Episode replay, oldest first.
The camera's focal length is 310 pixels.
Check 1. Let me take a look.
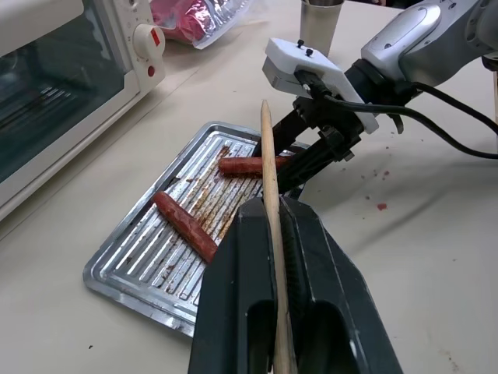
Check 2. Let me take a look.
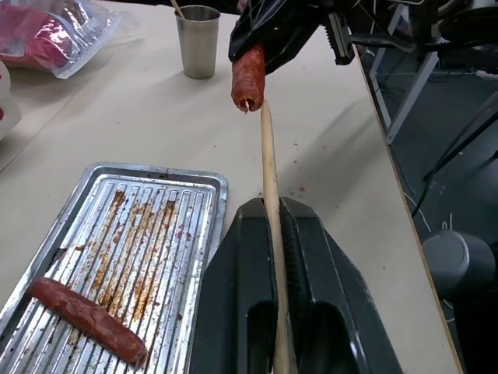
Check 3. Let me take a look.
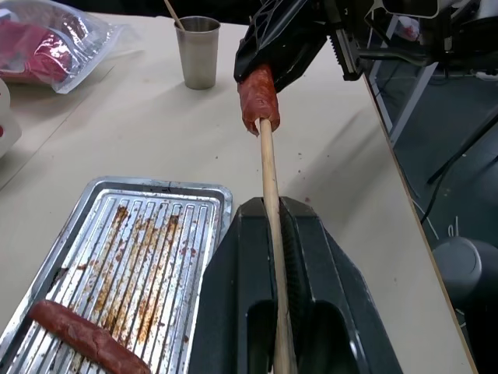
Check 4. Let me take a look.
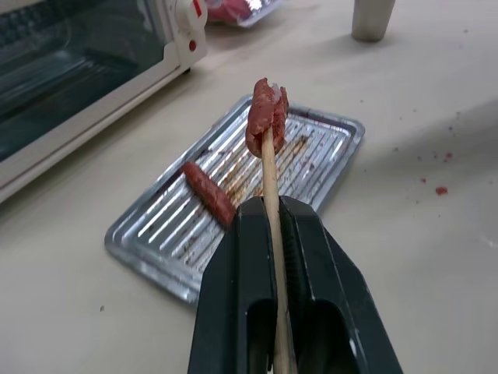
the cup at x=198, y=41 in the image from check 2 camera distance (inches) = 16.4
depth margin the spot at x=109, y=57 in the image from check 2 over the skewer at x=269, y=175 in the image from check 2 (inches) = 14.7
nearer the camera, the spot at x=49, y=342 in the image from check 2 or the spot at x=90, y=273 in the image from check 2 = spot at x=49, y=342 in the image from check 2
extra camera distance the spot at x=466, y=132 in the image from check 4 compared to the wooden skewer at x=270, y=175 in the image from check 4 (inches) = 7.2
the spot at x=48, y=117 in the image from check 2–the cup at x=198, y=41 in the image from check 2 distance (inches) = 8.5
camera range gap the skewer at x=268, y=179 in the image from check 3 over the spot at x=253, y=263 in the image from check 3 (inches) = 1.5
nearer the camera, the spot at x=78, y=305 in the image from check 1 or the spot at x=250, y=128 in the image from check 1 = spot at x=78, y=305 in the image from check 1
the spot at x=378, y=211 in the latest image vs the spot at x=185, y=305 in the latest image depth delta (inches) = 1.8
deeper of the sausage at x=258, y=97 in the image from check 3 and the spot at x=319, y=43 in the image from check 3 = spot at x=319, y=43 in the image from check 3
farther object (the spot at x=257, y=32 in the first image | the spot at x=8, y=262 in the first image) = spot at x=257, y=32 in the first image
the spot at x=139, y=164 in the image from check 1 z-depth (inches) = 12.8
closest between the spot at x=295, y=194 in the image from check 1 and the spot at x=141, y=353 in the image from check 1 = spot at x=141, y=353 in the image from check 1
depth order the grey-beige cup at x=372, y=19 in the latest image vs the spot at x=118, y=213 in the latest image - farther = grey-beige cup at x=372, y=19 in the latest image
